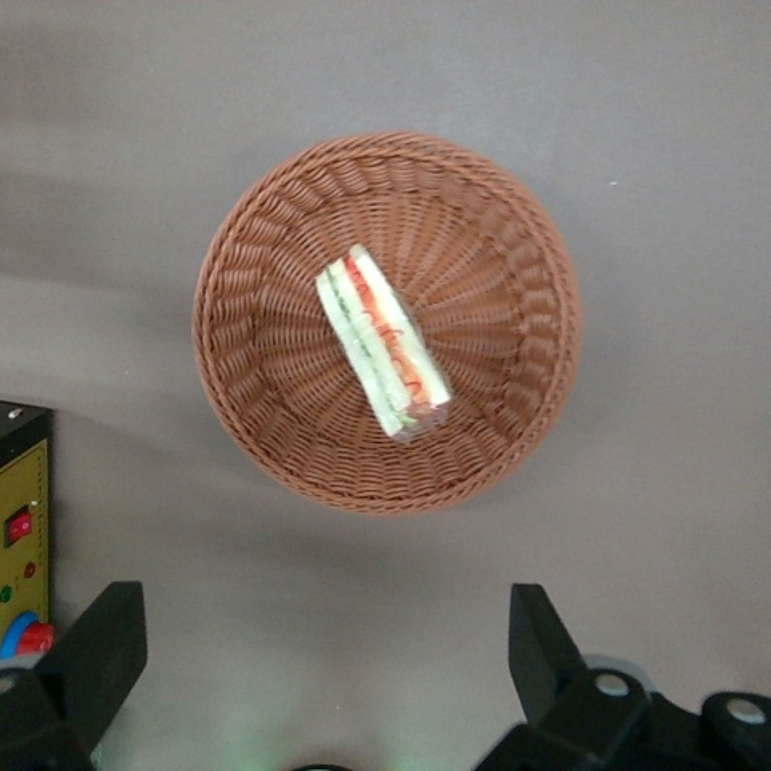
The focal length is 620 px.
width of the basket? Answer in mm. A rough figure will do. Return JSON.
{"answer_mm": 292}
